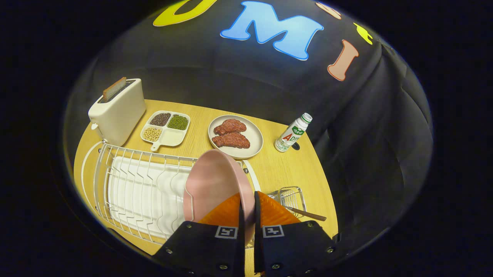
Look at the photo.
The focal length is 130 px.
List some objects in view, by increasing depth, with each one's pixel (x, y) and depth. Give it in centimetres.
- white divided plate: [171, 137]; 33.9 cm
- white bottle: [297, 127]; 38.8 cm
- raw meat patty: [237, 140]; 42.4 cm
- raw meat patty: [230, 125]; 45.4 cm
- white divided plate: [252, 133]; 48.4 cm

